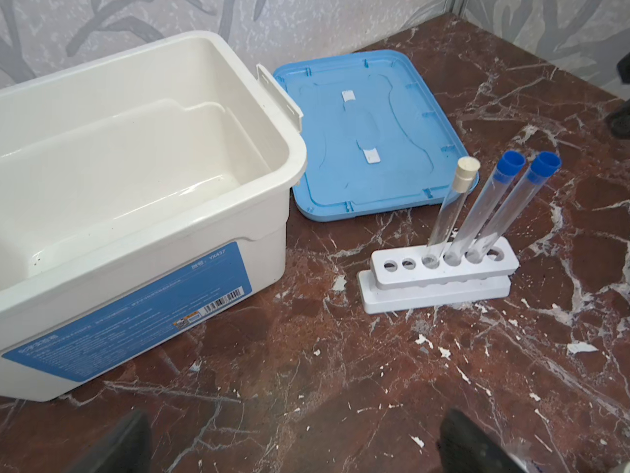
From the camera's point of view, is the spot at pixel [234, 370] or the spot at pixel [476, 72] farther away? It would be the spot at pixel [476, 72].
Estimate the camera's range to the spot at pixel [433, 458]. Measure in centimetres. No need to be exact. Approximately 29cm.
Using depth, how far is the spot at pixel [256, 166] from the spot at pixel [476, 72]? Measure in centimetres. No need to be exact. About 48cm apart.
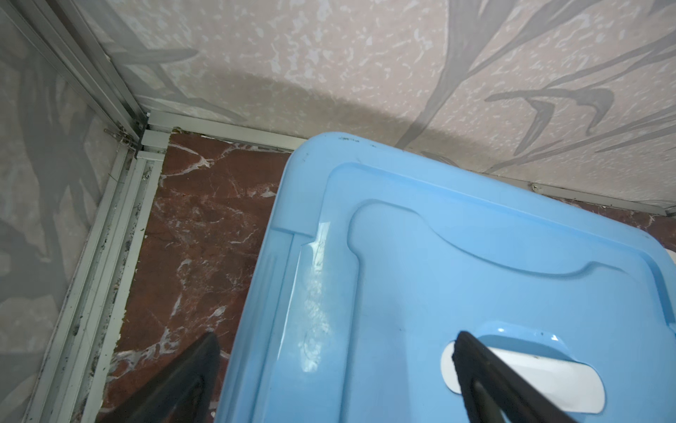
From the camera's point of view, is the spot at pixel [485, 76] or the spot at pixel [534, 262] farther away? It would be the spot at pixel [485, 76].
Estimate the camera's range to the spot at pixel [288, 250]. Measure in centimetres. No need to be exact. Approximately 13cm.
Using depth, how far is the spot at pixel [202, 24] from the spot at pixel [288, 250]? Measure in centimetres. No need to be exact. About 23cm apart.
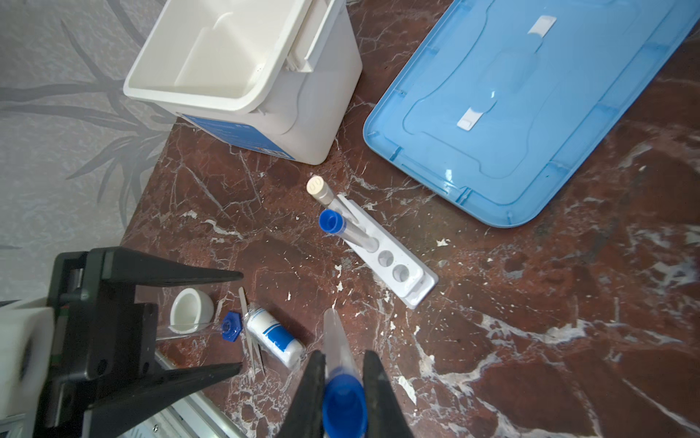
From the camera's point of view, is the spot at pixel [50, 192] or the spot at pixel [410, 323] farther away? It would be the spot at pixel [50, 192].
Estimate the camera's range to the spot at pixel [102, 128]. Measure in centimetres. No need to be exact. Approximately 60cm.
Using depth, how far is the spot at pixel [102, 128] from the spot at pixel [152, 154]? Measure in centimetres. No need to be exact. About 11cm apart.
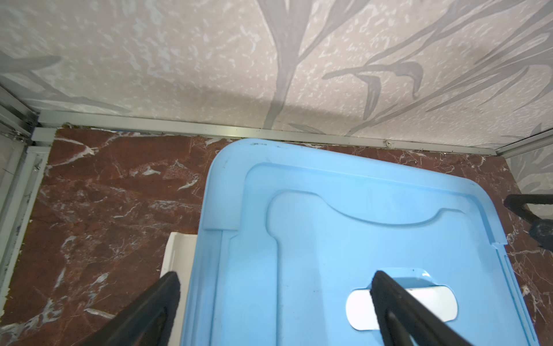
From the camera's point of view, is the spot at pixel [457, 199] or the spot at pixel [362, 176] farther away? It would be the spot at pixel [457, 199].
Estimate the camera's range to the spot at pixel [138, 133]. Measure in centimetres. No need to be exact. Approximately 32cm.
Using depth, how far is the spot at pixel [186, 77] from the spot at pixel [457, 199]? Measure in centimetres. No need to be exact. About 38cm apart.
